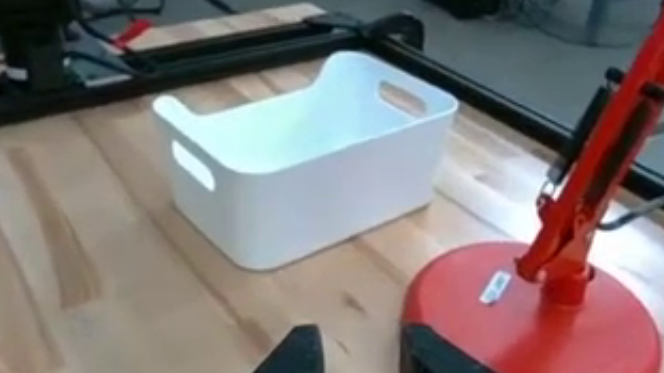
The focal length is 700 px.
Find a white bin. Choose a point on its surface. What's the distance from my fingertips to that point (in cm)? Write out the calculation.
Where the fingertips would meet: pixel (376, 364), depth ≈ 10.9 cm
White bin: pixel (305, 165), depth ≈ 43.2 cm
Ahead = object depth - fingertip depth = 43.2 - 10.9 = 32.3 cm
Right of the fingertips ≈ -1.3 cm
Down from the fingertips ≈ -6.8 cm
Distance = √(ahead² + right² + down²) = √(32.3² + (-1.3)² + (-6.8)²) = 33.0 cm
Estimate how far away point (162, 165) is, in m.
0.586
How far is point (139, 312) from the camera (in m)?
0.435
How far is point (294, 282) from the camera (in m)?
0.463
